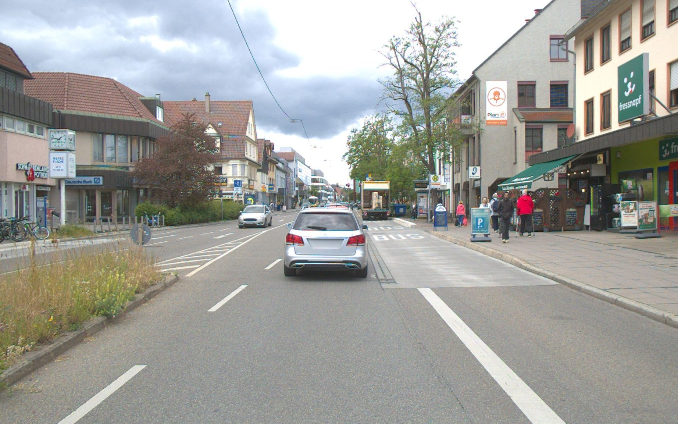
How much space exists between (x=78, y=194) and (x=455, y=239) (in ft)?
112

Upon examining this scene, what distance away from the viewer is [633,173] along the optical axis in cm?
2514

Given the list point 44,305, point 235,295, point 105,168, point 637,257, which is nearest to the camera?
point 44,305

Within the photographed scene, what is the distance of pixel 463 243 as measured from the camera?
21701 mm

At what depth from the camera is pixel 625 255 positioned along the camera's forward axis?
48.4 feet

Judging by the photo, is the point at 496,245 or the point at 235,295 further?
the point at 496,245

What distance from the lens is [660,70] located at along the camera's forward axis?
75.0 ft

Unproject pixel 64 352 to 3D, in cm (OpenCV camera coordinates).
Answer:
(-281, 137, 614)

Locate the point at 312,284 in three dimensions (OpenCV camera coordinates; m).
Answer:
(-0.52, 1.36, 11.73)

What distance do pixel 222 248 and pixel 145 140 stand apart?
36.6 metres

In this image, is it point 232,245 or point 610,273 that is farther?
point 232,245

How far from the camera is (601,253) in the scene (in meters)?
15.5

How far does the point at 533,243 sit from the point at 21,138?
112ft

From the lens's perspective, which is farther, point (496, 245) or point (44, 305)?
point (496, 245)

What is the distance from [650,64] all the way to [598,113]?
8.86 m

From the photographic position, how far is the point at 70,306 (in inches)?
267

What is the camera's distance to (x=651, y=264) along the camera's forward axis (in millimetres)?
12877

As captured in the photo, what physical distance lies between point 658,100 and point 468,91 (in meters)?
27.6

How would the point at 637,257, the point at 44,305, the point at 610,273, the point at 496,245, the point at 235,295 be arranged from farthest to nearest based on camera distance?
the point at 496,245, the point at 637,257, the point at 610,273, the point at 235,295, the point at 44,305

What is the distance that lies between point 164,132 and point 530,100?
31.8 meters

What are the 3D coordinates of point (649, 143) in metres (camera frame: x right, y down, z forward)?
(12.50, -2.61, 23.73)

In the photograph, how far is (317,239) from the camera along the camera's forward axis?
11875 mm

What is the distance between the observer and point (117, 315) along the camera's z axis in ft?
25.2
